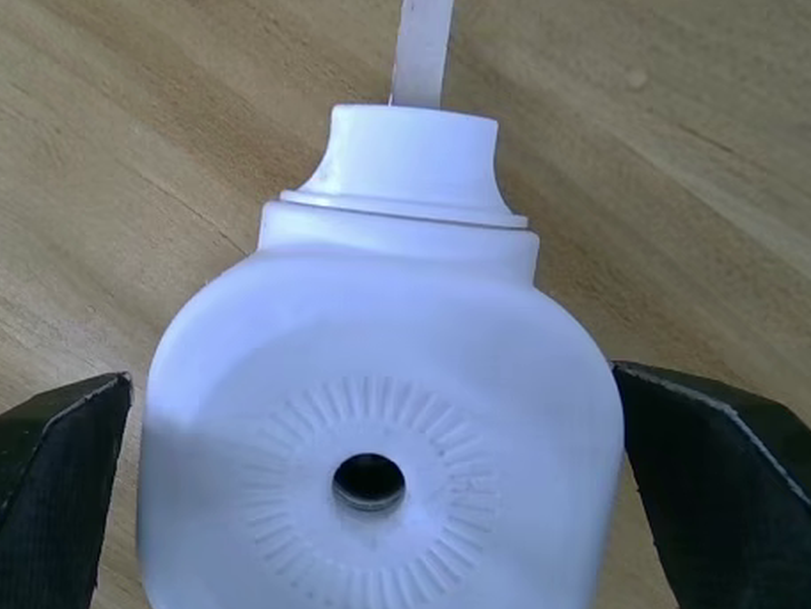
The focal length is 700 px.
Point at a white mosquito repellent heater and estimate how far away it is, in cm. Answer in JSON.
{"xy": [385, 425], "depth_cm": 8.1}
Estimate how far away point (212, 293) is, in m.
0.08
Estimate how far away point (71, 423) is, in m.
0.08
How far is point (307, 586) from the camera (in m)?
0.09
